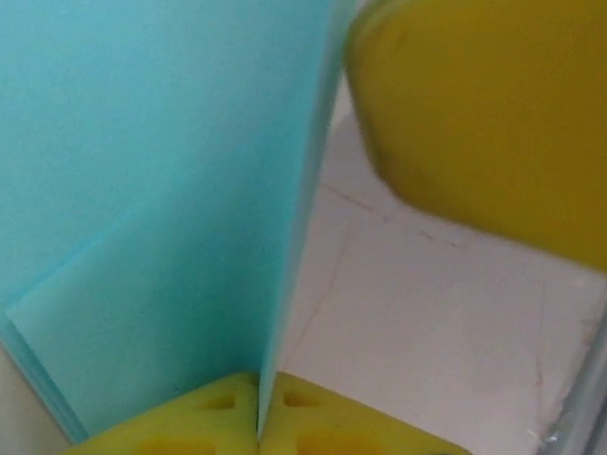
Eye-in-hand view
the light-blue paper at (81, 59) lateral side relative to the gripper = Left
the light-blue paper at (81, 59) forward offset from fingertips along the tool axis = 1.1 centimeters
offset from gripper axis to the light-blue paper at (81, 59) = 2.7 centimeters left, 5.6 centimeters up
